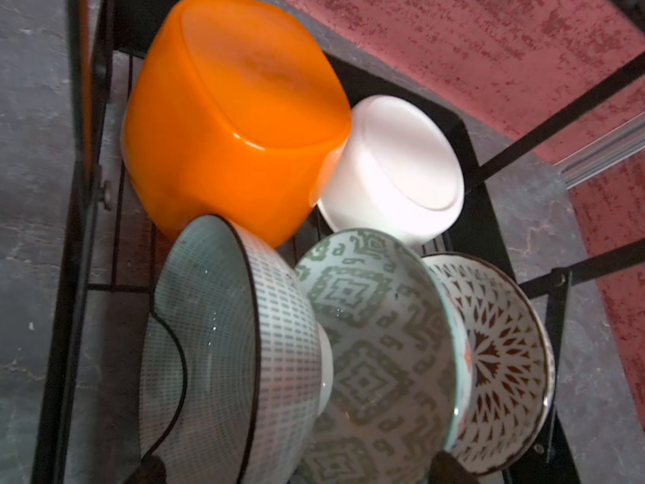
Horizontally speaking, would a leftward step take the gripper away from the black-patterned bowl @ (x=498, y=361)? Yes or no?
Answer: Yes
If the plain orange bowl @ (x=228, y=113) were pushed to the plain white bowl @ (x=395, y=166), would it move closer to the viewer or farther from the viewer?
Answer: farther
In which horizontal direction in the image should the gripper be moved to line up with the plain orange bowl @ (x=228, y=113)?
Answer: left
Which way across the photo must the plain orange bowl @ (x=228, y=113) be dragged so that it reaches the plain white bowl @ (x=395, y=166)? Answer right or left.
Answer: right
The direction from the plain orange bowl @ (x=228, y=113) to the green-patterned bowl @ (x=373, y=371) in the image: down or up?
Answer: down
